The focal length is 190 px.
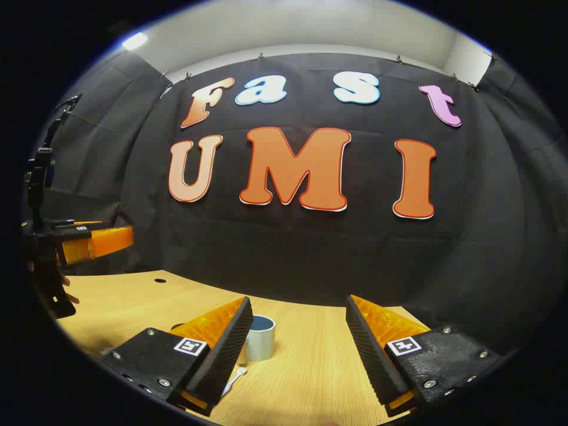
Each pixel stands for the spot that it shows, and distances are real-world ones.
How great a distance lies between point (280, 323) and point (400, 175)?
2.065 ft

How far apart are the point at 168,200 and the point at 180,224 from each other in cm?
13.5

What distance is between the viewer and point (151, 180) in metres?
0.698

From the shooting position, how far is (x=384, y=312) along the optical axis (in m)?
0.098

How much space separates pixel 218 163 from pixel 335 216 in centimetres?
48.9

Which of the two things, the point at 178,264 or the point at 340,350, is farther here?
the point at 178,264

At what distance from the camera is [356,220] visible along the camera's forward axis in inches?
22.85

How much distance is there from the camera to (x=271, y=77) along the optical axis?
2.077ft

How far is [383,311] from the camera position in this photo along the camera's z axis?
0.327 feet

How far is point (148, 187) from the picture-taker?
27.20 inches

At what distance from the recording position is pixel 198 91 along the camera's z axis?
0.724m

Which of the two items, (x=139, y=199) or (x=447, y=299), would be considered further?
(x=139, y=199)

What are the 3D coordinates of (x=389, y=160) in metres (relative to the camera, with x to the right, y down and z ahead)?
(0.347, -0.202, 0.544)

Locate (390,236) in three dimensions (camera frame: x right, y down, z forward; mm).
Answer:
(349, 86, 553)

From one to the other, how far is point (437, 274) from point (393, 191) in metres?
0.402

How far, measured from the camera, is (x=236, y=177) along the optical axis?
0.669 meters

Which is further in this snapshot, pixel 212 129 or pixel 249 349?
pixel 212 129

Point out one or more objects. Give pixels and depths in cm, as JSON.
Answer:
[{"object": "square tag", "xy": [404, 345], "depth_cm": 5.3}]
